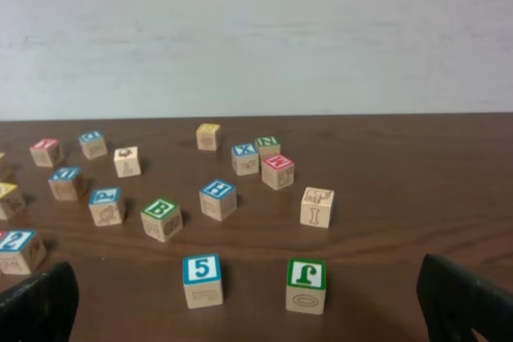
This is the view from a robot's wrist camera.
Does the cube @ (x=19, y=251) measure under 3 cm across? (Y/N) N
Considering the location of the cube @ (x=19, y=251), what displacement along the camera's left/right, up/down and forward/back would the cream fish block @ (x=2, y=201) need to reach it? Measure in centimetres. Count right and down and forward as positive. +7.0, +3.8, -7.7
